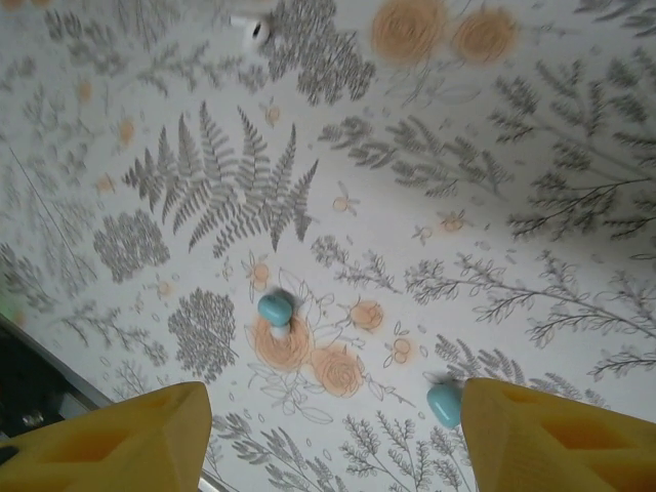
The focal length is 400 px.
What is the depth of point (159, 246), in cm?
28.6
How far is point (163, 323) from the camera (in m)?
0.285
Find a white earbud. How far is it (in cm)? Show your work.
Pixel: (256, 26)
Opposite edges: (244, 33), (266, 21)
Apparent size = √((266 − 244)² + (33 − 21)²) = 25 px
True size ≈ 1.6 cm
Distance = focal length × true size ÷ apparent size = 400 × 1.6 ÷ 25 = 25.6 cm
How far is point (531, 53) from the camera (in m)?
0.198
